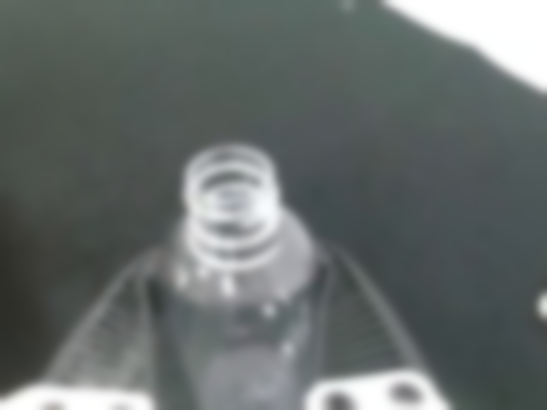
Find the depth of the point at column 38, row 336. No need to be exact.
20 cm
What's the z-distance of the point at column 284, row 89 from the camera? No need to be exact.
33 cm
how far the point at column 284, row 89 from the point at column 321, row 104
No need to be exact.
3 cm
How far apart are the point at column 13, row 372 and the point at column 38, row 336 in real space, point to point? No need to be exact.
2 cm
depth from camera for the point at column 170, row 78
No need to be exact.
33 cm
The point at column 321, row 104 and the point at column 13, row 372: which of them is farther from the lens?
the point at column 321, row 104
